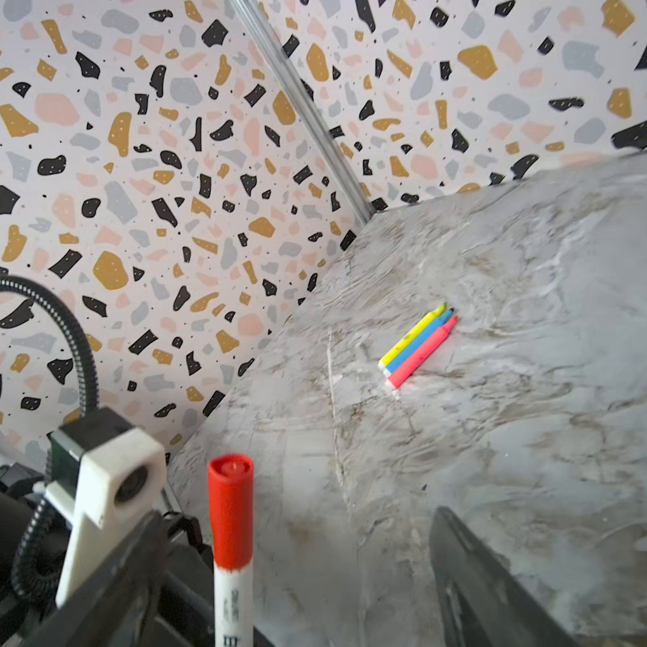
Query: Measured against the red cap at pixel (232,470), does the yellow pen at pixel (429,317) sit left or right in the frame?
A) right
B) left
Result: A) right
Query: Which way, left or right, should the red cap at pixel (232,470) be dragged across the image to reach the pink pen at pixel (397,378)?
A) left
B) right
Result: B) right
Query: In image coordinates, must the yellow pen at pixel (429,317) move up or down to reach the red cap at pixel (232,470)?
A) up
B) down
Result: B) down
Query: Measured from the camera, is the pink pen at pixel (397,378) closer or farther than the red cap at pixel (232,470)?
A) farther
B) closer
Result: A) farther
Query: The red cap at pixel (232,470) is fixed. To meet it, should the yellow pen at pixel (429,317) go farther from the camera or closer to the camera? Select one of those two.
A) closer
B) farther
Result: A) closer
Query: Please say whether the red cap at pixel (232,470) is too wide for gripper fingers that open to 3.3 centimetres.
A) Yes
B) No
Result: B) No
